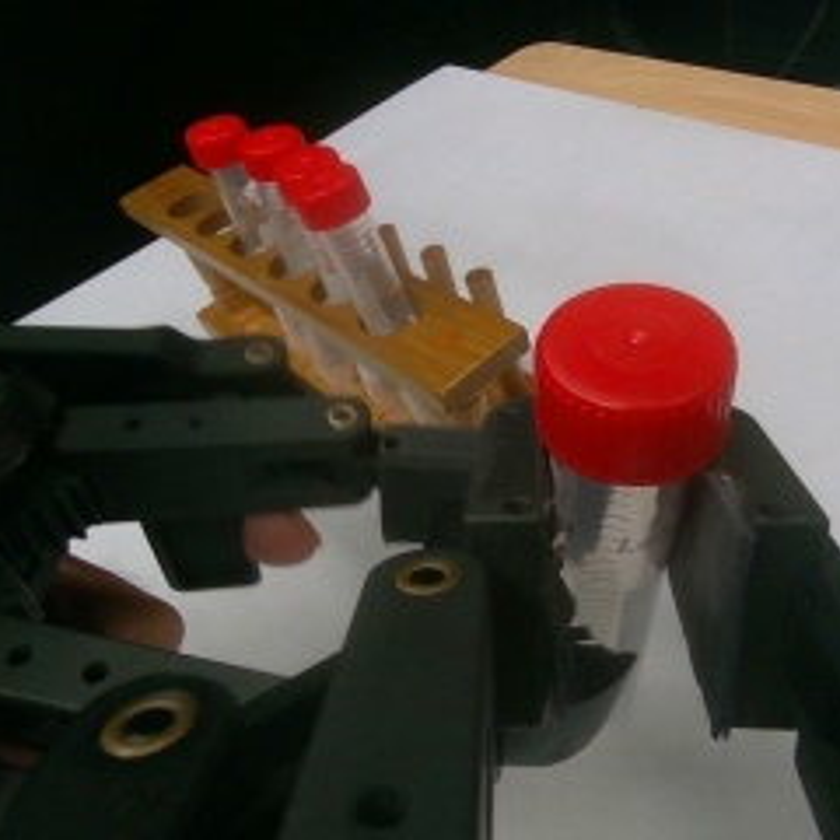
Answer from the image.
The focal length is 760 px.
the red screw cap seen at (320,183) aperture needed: 1.8 cm
